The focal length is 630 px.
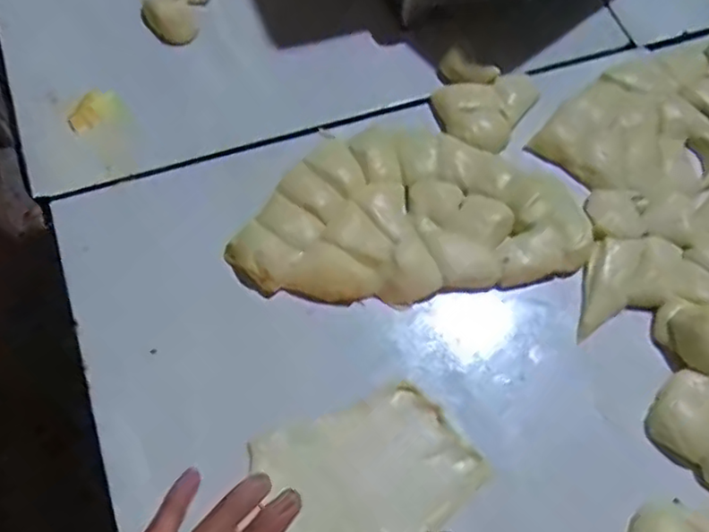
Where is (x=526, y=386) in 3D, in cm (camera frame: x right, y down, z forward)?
(11.4, 7.9, 41.3)

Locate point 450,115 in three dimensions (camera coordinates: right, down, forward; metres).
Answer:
(0.072, -0.113, 0.471)

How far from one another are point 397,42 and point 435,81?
45mm

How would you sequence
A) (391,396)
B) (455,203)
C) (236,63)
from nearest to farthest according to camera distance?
(391,396), (455,203), (236,63)

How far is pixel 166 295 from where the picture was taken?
1.356 feet

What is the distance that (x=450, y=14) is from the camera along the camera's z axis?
0.486m

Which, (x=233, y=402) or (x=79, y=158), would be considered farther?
(x=79, y=158)

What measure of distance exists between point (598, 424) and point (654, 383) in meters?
0.048

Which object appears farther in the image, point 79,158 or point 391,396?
point 79,158

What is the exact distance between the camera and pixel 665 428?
0.393 metres

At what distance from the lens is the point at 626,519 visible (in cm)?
38.2

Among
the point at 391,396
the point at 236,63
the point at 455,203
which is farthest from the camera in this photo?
the point at 236,63

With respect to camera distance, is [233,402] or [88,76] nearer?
[233,402]

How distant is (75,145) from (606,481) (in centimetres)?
44.1

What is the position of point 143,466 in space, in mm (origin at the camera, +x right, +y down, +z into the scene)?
(-130, 123, 386)

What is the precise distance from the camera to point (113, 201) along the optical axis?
437 mm

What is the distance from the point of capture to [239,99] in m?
0.536

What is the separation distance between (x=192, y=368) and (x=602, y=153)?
33.7 cm

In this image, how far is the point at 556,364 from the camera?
16.43 inches

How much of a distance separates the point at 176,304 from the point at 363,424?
14.5 centimetres

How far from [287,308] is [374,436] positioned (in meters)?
0.102

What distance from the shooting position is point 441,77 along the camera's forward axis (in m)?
0.492

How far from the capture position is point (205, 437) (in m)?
0.401
